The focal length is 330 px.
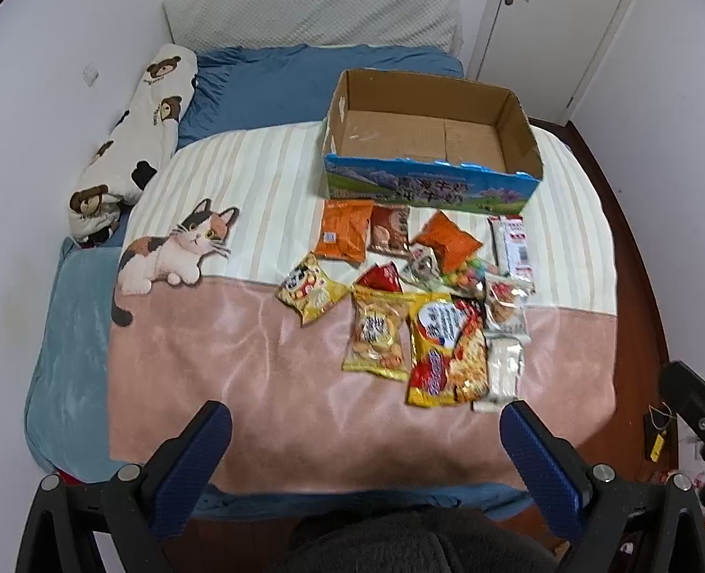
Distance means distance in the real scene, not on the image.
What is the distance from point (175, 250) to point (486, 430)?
57.6 cm

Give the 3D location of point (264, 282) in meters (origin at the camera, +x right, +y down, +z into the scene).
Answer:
(-0.136, -0.007, 0.496)

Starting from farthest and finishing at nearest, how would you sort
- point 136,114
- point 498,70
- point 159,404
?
point 498,70 > point 136,114 > point 159,404

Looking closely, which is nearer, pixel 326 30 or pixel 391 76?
pixel 391 76

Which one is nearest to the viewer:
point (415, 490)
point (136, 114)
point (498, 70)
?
point (415, 490)

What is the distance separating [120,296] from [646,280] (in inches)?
91.23

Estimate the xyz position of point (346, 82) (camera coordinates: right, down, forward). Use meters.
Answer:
(-0.015, -0.405, 0.561)

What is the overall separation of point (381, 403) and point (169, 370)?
12.90 inches

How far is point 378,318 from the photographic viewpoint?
468mm

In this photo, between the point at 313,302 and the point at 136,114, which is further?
the point at 136,114

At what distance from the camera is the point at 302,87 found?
122.8 centimetres

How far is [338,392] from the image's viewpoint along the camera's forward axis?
44.6 cm

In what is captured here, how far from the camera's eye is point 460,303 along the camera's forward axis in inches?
19.25

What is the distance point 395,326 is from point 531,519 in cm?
115.0

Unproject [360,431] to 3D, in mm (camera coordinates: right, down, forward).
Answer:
(11, 203, 430)

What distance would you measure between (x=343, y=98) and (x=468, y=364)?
53.0 cm

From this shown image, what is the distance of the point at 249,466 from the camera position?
0.410 metres

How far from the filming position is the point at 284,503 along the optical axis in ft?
1.901

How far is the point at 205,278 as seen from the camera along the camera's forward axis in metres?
0.486

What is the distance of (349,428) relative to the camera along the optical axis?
43.1 cm

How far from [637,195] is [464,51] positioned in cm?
138.2

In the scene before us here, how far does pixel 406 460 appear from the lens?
0.429 metres

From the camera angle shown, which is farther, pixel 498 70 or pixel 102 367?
pixel 498 70
